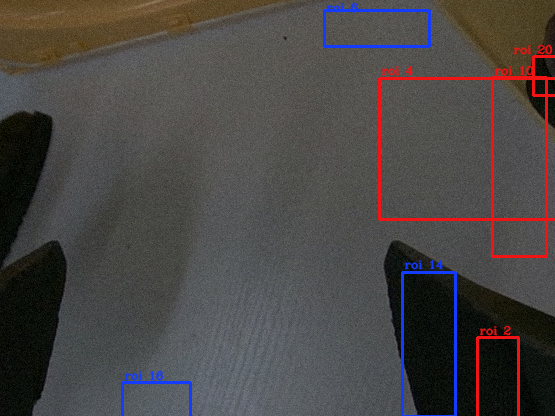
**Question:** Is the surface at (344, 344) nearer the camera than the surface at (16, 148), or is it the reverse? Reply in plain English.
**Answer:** It looks like the surface at (16, 148) is nearer.

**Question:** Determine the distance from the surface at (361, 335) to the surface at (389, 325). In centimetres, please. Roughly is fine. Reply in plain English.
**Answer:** Just about 2 centimetres.

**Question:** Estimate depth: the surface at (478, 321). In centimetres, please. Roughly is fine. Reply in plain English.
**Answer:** The depth is 10 centimetres.

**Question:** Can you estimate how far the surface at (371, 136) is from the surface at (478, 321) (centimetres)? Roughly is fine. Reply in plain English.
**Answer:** Approximately 28 centimetres.

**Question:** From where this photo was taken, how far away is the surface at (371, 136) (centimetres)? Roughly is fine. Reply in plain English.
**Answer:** Roughly 37 centimetres from the viewpoint.

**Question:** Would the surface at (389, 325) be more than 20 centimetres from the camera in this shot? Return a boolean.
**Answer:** true

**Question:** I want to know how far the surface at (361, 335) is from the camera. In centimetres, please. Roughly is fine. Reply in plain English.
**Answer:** Approximately 34 centimetres.

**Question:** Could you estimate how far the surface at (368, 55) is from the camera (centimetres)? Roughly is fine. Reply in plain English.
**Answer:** Roughly 38 centimetres from the viewpoint.

